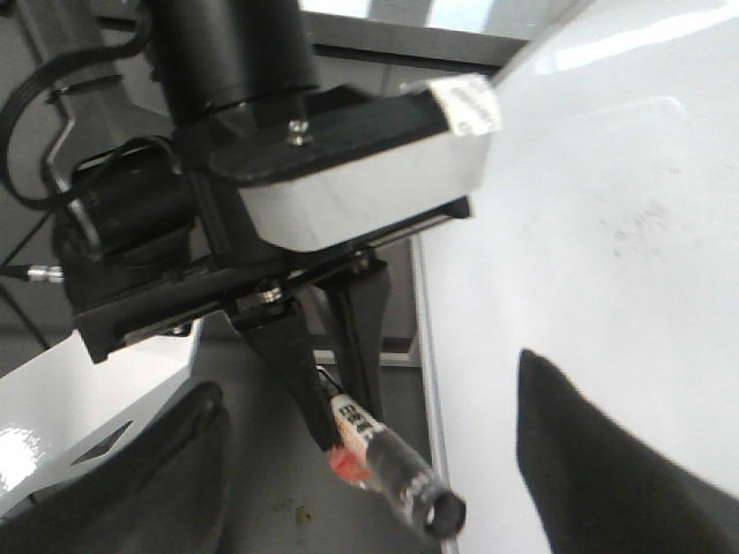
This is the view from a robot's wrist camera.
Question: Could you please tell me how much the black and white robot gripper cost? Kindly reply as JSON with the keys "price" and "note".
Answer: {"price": null, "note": "The price can't be told from the photo."}

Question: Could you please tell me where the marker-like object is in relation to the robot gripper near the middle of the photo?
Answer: It is held between the two black fingers of that gripper.

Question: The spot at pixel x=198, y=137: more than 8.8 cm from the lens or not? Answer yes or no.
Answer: Yes

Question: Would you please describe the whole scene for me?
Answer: A black robot arm with a gripper that has a white section reaches in from the upper left, with cables running alongside it. A large, smooth white surface with a few faint smudges fills the right side, and the area behind the arm is grey. Two blurry dark fingers appear at the lower edges of the view.

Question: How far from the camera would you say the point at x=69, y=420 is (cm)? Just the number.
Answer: 45.2

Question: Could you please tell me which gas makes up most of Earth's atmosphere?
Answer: Nitrogen.

